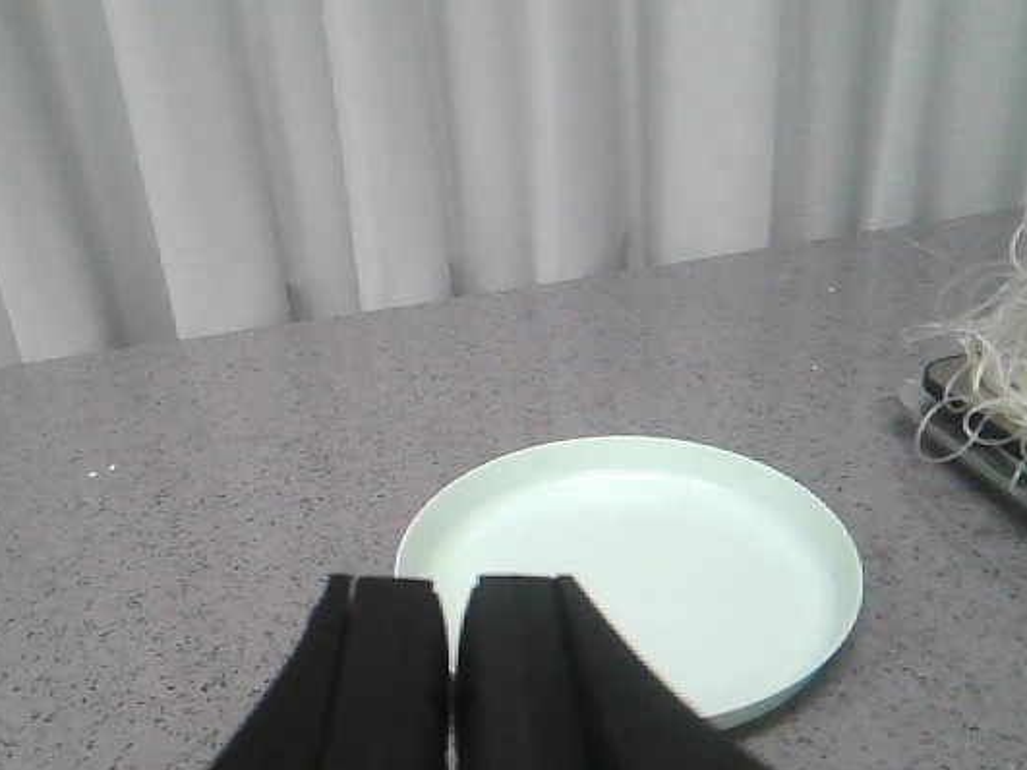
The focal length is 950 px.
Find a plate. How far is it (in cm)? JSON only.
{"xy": [718, 565], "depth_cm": 40.4}
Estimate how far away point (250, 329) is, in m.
0.71
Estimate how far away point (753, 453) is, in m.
0.48
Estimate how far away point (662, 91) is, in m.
0.71
